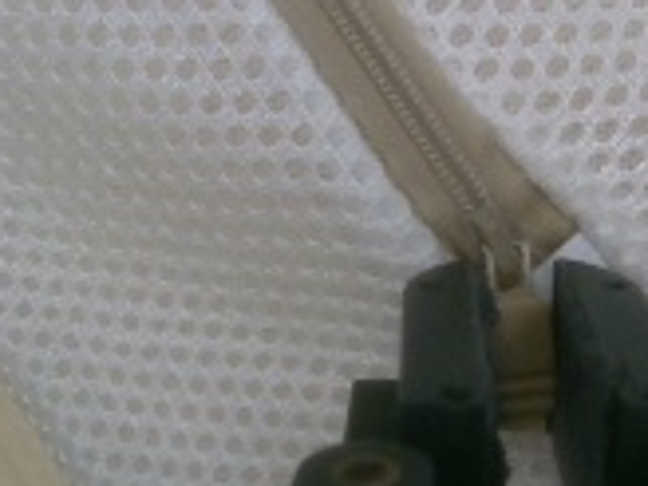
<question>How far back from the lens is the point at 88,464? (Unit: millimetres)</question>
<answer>119 millimetres.</answer>
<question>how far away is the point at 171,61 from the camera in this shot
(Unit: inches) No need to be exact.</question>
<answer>Close to 5 inches.</answer>
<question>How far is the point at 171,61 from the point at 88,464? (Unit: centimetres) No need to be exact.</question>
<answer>About 6 centimetres, straight-line.</answer>
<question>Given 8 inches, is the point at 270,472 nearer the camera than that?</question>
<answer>yes</answer>
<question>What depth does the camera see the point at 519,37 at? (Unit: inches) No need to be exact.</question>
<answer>5 inches from the camera.</answer>
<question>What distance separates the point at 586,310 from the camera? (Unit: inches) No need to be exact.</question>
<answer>About 3 inches.</answer>
